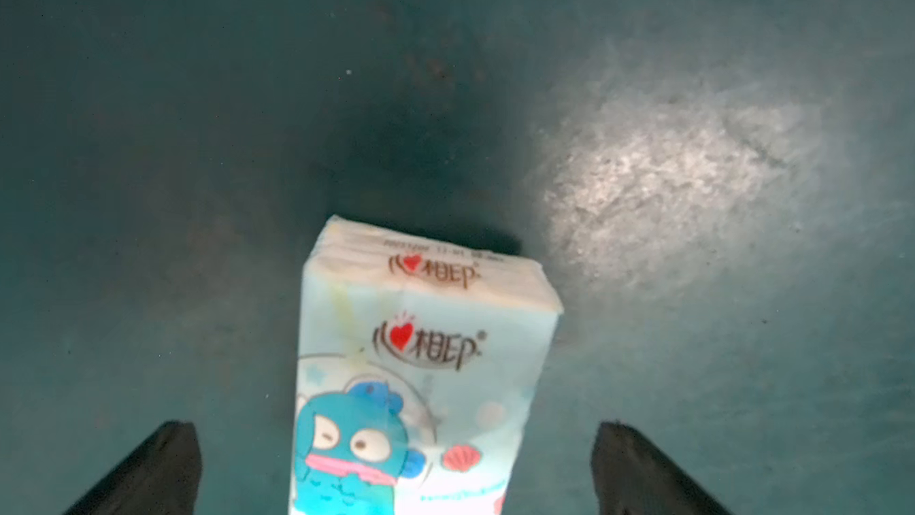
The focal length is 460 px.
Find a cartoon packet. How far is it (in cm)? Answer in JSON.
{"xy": [428, 320], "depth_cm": 9.1}
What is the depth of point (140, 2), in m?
0.099
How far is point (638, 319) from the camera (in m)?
0.116
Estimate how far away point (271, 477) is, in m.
0.143
